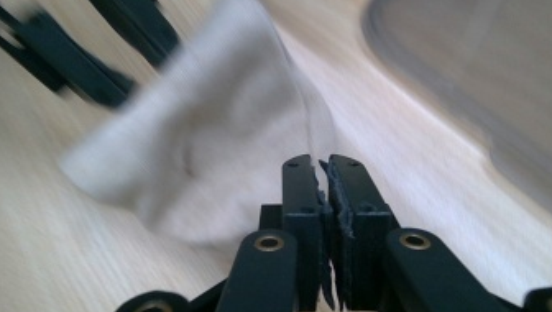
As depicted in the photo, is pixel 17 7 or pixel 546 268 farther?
pixel 17 7

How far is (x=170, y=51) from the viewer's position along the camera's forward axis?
0.404ft

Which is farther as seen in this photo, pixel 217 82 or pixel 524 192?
pixel 524 192

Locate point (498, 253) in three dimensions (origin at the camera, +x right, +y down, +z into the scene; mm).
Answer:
(86, 38, 133)

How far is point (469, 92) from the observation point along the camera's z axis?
16.4 cm

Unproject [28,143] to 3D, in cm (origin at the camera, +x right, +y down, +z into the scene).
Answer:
(-11.7, -0.6, 17.3)

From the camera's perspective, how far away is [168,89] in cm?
10.0

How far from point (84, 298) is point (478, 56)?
8.07 inches

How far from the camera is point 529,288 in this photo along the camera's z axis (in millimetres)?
127

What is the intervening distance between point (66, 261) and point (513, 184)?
0.186 meters

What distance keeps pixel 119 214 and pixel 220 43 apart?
92 mm

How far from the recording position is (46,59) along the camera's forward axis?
107 mm

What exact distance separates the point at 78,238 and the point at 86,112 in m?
0.063

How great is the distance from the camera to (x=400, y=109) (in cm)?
16.4

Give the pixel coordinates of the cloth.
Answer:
(204,127)

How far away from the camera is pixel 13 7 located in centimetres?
21.5

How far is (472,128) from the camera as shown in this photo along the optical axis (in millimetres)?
156

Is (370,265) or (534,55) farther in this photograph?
(534,55)
